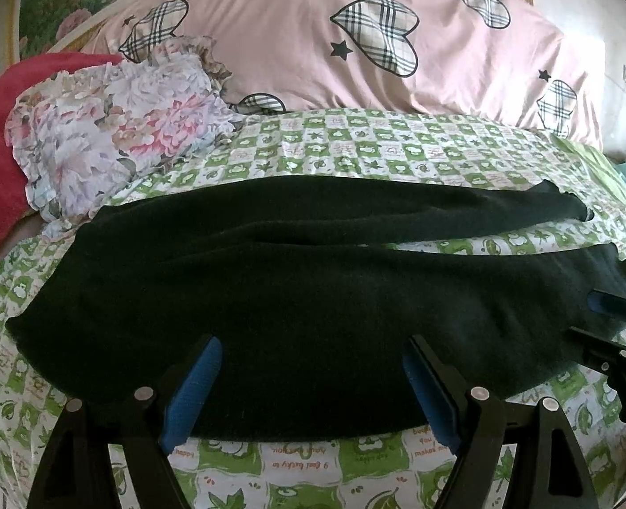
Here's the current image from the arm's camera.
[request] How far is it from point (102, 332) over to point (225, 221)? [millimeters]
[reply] 148 mm
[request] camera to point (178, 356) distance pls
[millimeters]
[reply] 152 mm
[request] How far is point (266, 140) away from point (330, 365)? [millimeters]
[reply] 393 mm
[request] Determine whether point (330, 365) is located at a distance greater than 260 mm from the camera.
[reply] no
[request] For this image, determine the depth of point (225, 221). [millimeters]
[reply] 245 mm
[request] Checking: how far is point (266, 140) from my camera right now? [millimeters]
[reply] 433 mm
